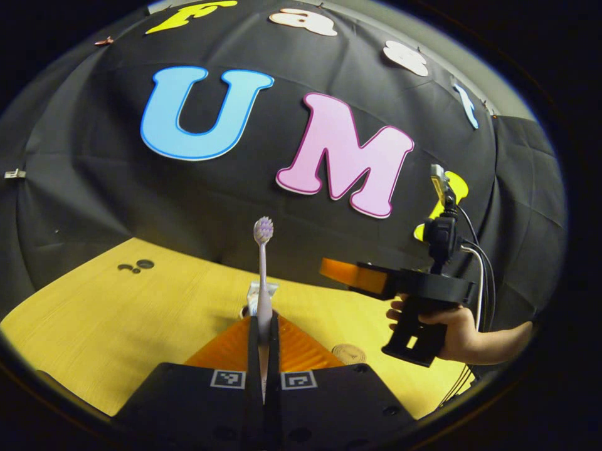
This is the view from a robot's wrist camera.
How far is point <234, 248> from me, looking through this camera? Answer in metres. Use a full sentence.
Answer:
From where the picture was taken, point <234, 248> is about 0.56 metres away.
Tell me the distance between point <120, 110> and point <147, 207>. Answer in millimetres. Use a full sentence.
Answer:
In the real scene, point <120, 110> and point <147, 207> are separated by 356 millimetres, point to point.
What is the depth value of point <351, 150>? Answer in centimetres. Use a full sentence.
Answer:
Along the camera's viewing axis, point <351, 150> is 48 centimetres out.
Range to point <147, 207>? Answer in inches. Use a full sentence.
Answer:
The distance from the camera to point <147, 207> is 18 inches.
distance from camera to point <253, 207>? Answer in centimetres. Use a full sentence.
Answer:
The distance from the camera to point <253, 207> is 51 centimetres.
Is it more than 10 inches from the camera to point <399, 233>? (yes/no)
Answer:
yes
